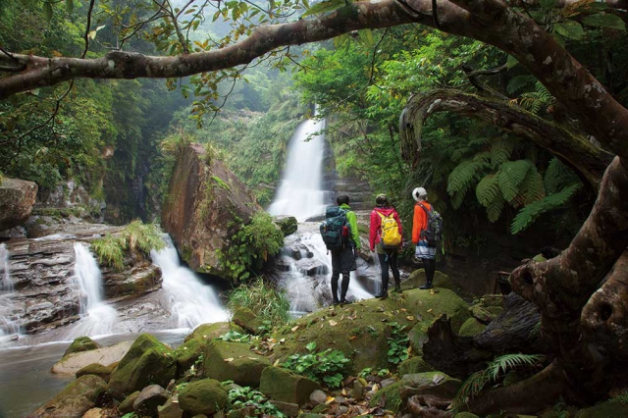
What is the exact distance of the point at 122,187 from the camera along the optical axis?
22.4 meters

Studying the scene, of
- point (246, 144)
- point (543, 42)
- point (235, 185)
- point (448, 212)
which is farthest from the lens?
point (246, 144)

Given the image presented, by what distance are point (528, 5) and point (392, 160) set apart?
8.20 metres

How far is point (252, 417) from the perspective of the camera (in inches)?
145

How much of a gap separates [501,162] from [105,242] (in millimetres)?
9875

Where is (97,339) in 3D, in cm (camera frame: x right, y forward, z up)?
(-467, 882, -281)

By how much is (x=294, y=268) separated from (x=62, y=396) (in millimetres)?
8053

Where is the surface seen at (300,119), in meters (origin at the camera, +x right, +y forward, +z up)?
(-0.81, 25.11, 5.52)

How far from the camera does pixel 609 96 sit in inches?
75.7

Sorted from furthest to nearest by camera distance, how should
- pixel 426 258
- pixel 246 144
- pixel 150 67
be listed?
pixel 246 144
pixel 426 258
pixel 150 67

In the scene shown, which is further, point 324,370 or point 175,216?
point 175,216

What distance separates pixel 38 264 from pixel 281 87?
25741mm

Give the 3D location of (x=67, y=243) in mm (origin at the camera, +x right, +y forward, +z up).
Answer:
(-6627, 10969, -935)

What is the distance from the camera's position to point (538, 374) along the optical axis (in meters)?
2.85

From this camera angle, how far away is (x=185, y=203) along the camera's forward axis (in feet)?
43.5

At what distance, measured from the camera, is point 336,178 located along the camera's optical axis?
883 inches

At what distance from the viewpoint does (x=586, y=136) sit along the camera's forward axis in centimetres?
366

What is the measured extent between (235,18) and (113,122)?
1967 cm

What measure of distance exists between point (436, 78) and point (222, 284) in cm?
852

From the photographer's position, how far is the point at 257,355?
4883 millimetres

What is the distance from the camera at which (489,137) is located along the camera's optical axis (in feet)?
25.4

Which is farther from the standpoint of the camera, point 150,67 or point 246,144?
point 246,144

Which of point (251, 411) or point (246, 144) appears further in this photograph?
point (246, 144)
